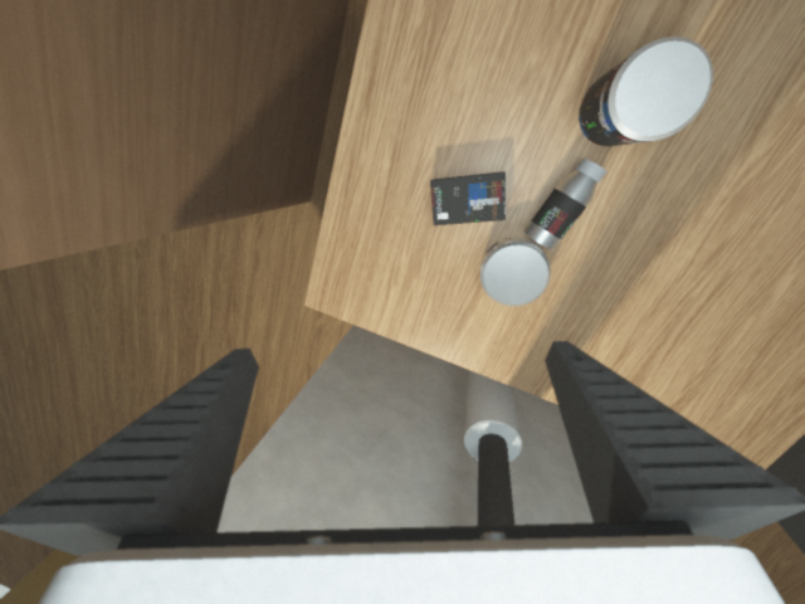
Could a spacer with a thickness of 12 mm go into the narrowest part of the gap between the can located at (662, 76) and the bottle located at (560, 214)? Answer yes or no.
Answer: Yes
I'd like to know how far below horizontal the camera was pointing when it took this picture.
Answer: 65°
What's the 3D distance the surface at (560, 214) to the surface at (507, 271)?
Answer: 87 mm
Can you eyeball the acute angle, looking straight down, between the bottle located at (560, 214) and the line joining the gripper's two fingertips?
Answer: 60°
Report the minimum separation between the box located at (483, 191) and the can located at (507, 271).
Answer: 26 mm
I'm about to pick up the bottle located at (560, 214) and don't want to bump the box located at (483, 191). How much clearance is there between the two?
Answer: 26 mm
